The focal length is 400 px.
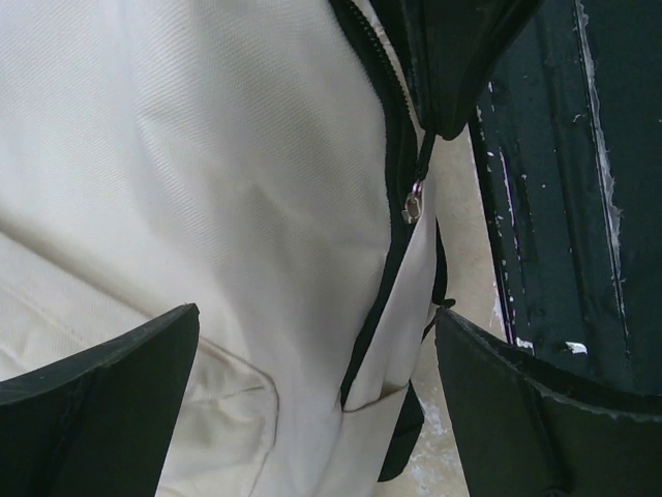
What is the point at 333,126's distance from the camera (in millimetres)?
145

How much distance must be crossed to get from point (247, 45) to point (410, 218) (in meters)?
0.08

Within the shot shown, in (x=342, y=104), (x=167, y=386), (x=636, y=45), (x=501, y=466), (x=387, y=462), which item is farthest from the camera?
(x=387, y=462)

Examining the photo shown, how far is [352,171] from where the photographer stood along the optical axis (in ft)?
0.50

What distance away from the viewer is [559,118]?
0.757ft

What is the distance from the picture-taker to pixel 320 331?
0.18 meters

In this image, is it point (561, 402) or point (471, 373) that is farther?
point (471, 373)

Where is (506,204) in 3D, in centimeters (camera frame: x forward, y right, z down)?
(24.4, 10.3, -2.9)

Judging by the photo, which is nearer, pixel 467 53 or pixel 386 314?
pixel 467 53

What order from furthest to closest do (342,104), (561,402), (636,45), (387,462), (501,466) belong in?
(387,462) > (636,45) > (342,104) > (501,466) > (561,402)

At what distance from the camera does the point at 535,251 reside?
24.2cm

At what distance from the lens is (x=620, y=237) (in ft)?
0.75

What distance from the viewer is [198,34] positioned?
0.13 metres

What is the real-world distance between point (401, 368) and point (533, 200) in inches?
5.00

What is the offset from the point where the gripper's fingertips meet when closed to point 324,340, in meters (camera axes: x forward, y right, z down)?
(0.032, 0.002, 0.015)

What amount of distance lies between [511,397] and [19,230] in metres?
0.23

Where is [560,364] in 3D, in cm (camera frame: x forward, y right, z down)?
(24.5, 13.6, 6.9)

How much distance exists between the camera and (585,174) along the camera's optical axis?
9.06 inches

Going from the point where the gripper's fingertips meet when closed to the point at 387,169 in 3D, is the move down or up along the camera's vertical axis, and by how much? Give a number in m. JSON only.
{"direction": "up", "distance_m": 0.055}

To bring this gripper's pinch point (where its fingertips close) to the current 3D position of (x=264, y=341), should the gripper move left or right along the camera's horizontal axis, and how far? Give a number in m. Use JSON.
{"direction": "left", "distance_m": 0.024}

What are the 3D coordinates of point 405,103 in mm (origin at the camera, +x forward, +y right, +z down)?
(140, 24, -52)

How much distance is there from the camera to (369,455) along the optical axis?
0.23 m

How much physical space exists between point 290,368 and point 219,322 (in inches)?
1.46

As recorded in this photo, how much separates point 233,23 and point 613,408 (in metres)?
0.14

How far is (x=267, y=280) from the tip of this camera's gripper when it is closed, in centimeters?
3.1

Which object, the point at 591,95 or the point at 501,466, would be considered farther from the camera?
the point at 591,95

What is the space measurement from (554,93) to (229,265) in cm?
20.6
